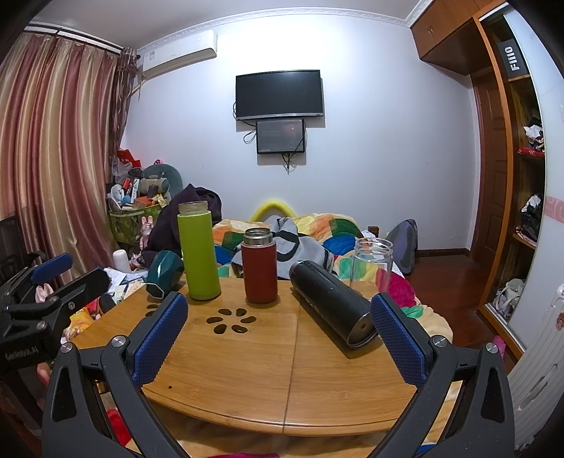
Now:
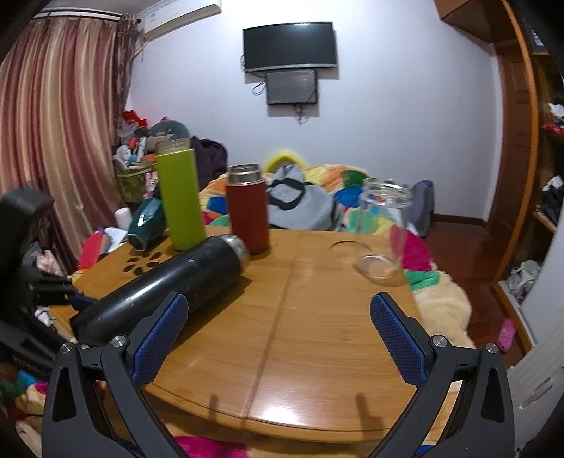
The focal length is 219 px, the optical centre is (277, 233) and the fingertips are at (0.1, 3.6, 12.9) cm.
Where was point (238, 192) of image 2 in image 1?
[253, 253]
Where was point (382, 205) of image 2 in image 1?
[369, 254]
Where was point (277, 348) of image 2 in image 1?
[299, 374]
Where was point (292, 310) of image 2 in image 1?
[305, 346]
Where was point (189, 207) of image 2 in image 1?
[206, 264]
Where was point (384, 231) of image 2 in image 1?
[371, 276]
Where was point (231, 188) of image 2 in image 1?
[247, 249]
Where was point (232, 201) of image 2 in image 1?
[247, 260]
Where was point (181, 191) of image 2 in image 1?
[200, 250]
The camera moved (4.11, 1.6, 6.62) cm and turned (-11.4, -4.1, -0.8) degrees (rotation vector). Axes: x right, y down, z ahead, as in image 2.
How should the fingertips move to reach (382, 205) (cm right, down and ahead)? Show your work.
Match in image 1: (369, 254)
Lens distortion: too large to triangulate
Depth ≈ 22.6 cm
Right of the camera ≈ 11.9 cm
Down from the camera ≈ -3.2 cm
From the fingertips = (right, down, depth) - fingertips = (11.9, -3.2, 22.6) - (0.1, 3.6, 12.9) = (11.8, -6.8, 9.7) cm
Between the fingers? no
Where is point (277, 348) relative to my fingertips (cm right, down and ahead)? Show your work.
Match in image 1: (299, 374)
Lens distortion: too large to triangulate
Depth ≈ 17.9 cm
Right of the camera ≈ 0.1 cm
Down from the camera ≈ 10.4 cm
From the fingertips = (right, down, depth) - fingertips = (0.1, 10.4, 17.9) - (0.1, 3.6, 12.9) = (0.0, 6.8, 5.0) cm
Between the fingers? no
